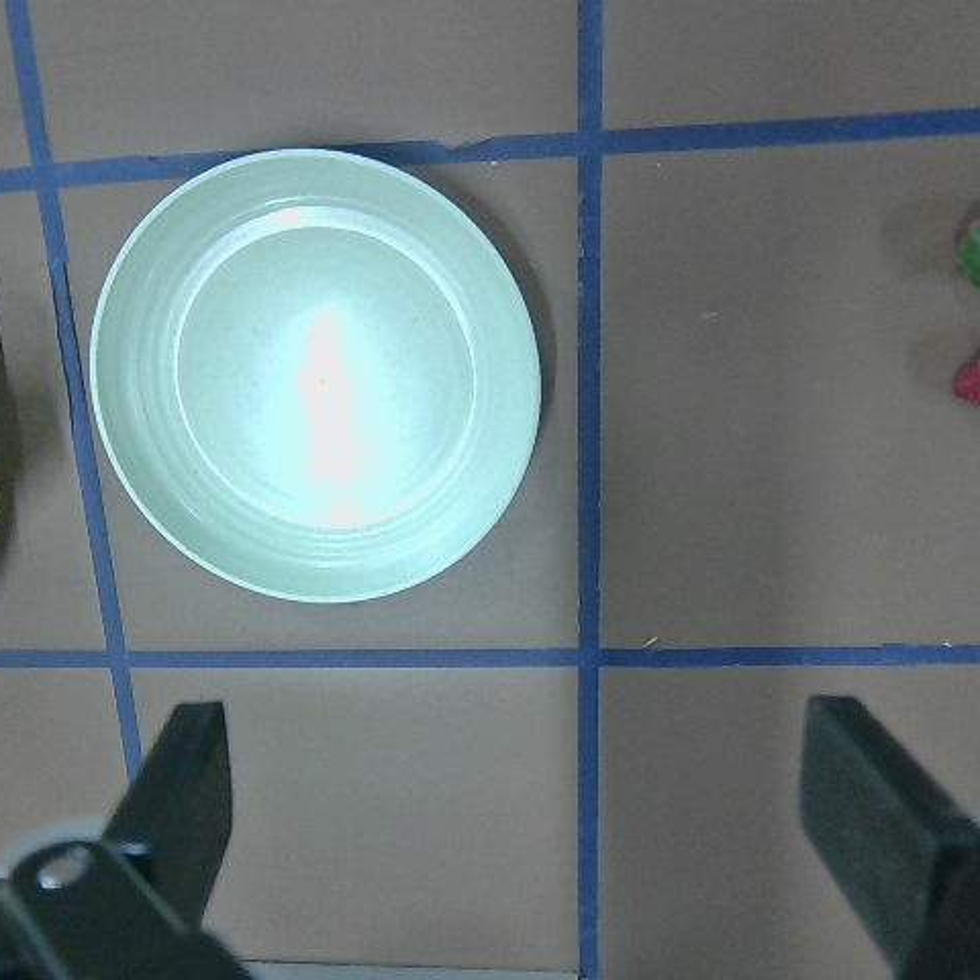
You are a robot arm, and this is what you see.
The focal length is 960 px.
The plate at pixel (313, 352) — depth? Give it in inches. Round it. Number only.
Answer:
17
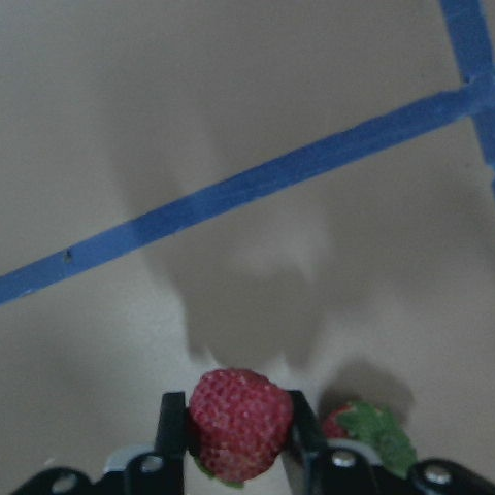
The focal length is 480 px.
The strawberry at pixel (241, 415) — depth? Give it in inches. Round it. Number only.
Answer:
5
